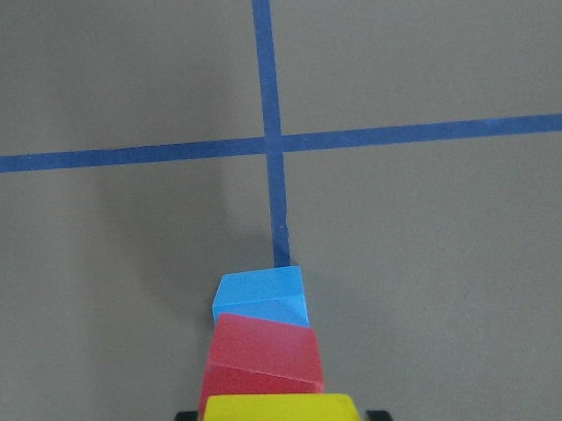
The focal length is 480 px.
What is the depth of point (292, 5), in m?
0.270
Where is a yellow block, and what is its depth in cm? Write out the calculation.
Pixel: (279, 407)
Edge pixels: (207, 407), (356, 407)
Span in the image = 356 - 207 = 149 px
Actual span ≈ 4.9 cm
Depth = focal length × actual span / span in the image = 480 × 4.9 / 149 = 15.8 cm
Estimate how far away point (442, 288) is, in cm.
28.8
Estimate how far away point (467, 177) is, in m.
0.279
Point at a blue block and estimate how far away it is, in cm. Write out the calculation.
Pixel: (263, 296)
Edge pixels: (215, 296), (304, 296)
Span in the image = 304 - 215 = 89 px
Actual span ≈ 4.8 cm
Depth = focal length × actual span / span in the image = 480 × 4.8 / 89 = 25.9 cm
